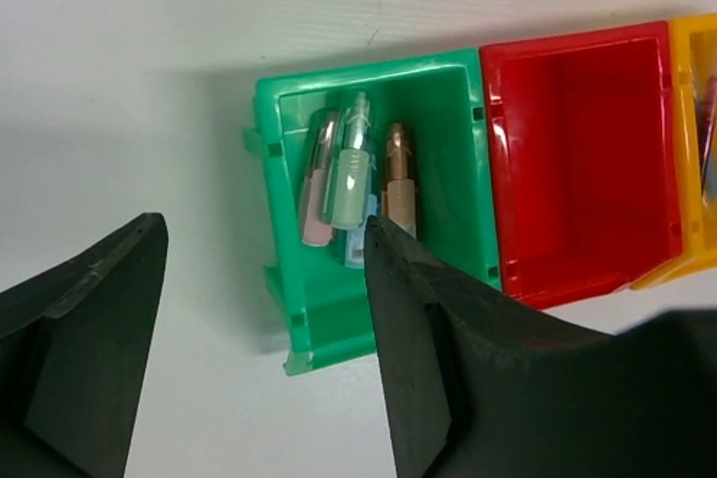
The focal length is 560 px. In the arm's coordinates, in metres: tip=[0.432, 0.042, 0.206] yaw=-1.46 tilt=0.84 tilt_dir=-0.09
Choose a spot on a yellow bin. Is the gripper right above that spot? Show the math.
Yellow bin: at (701, 221)
Going straight down, the gripper lands at: (207, 169)
Gap right in the image ≈ 0.279 m
Gap up in the image ≈ -0.031 m
Image right, in the arm's axes = (cos(yaw), sin(yaw)) = (cos(-1.46), sin(-1.46)) = (0.111, -0.994)
Image up, in the arm's axes = (-sin(yaw), cos(yaw)) = (0.994, 0.111)
Move = gap right × image right + gap up × image up = 0.279 × (0.111, -0.994) + (-0.031) × (0.994, 0.111) = (0.000, -0.281) m
Target = tip + move = (0.432, 0.042) + (0.000, -0.281) = (0.432, -0.239) m
Length of the move = √(0.000² + (-0.281)²) = 0.281 m
Lined up (within 0.02 m)? 0.281 ≥ 0.02, so no
